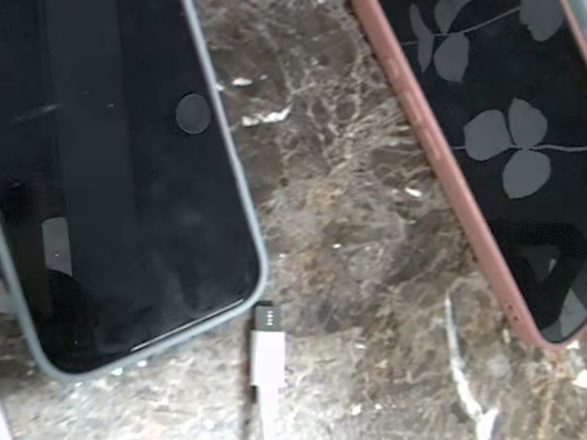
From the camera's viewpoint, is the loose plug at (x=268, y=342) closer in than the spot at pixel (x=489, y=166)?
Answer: yep
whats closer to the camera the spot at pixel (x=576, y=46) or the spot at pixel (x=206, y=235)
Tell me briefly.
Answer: Looks like the spot at pixel (x=206, y=235).
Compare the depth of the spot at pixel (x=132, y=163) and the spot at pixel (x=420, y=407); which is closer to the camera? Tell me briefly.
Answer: Looks like the spot at pixel (x=132, y=163).
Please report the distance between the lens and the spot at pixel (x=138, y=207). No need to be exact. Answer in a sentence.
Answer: I'd say 0.16 m.
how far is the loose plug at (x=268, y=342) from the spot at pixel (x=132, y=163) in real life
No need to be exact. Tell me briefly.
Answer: About 0.07 m apart.
